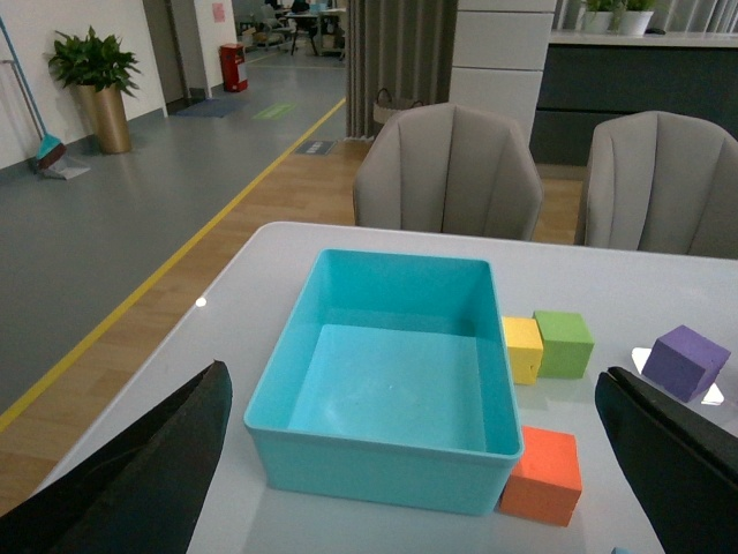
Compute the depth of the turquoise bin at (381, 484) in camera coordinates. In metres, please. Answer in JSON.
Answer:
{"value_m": 0.412}
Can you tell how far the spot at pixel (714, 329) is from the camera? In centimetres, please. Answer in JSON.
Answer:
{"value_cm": 66.8}
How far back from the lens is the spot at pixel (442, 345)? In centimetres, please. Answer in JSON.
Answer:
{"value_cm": 62.6}
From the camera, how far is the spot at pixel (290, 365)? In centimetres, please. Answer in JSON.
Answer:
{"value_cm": 50.5}
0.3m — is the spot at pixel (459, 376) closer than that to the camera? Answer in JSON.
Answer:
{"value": false}
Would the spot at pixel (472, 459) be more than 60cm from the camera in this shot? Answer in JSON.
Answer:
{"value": false}
